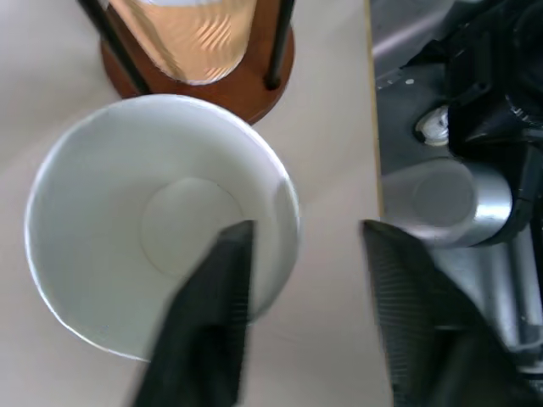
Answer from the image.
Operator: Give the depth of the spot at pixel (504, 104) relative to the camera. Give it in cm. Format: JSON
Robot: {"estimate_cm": 27.3}
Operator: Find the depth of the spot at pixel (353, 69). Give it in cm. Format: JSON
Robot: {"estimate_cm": 21.1}
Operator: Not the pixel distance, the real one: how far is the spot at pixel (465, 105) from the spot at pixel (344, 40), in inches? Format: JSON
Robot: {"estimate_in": 6.4}
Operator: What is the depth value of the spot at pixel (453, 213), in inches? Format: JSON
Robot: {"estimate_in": 11.9}
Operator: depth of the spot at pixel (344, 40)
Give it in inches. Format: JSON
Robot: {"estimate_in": 8.4}
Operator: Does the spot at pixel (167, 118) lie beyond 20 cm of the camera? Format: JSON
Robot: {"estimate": false}
